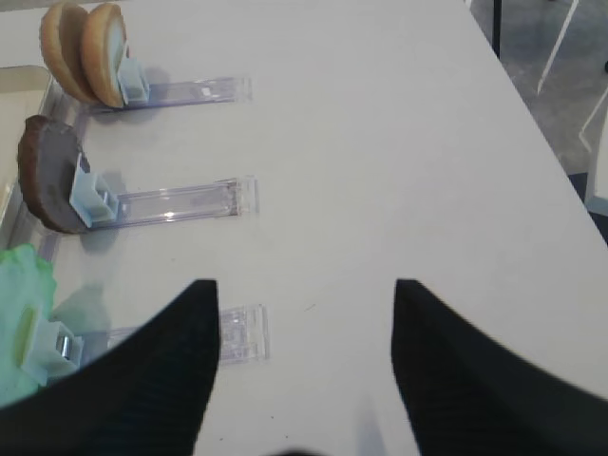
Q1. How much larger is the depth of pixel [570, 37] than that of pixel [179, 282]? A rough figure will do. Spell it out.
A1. One hundred forty-seven centimetres

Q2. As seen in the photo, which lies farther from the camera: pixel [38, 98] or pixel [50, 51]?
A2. Pixel [38, 98]

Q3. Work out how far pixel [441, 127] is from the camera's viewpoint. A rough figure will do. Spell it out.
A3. Forty-four centimetres

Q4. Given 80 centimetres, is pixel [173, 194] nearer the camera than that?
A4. Yes

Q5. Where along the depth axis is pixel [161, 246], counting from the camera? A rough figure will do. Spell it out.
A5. Thirty-eight centimetres

